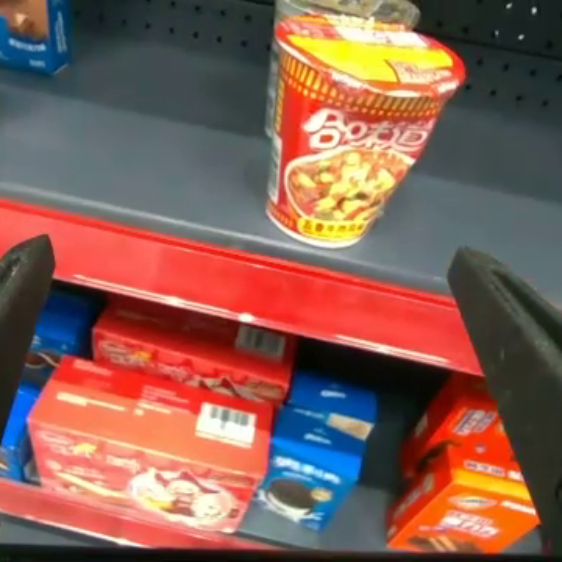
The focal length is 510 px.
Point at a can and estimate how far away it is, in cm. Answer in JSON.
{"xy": [372, 77], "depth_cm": 23.2}
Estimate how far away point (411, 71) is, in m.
0.242
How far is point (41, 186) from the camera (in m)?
0.308
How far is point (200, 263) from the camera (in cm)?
28.8
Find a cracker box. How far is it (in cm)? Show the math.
Location: (150, 444)
Edges: (29, 420), (262, 475)
Size in pixels = √((262 - 29)² + (475 - 420)²) = 239 px
Real size ≈ 23.2 cm
Distance from the camera = focal length × real size / size in pixels = 510 × 23.2 / 239 = 49.5 cm
